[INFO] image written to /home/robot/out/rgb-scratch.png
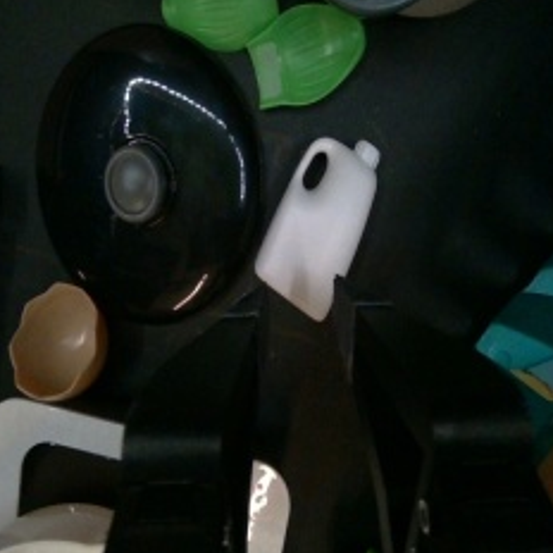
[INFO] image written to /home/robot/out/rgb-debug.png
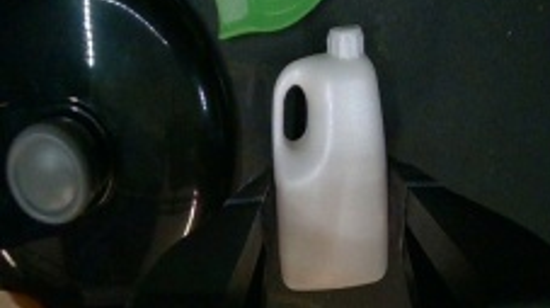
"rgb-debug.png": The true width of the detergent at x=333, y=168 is 3.9 cm.
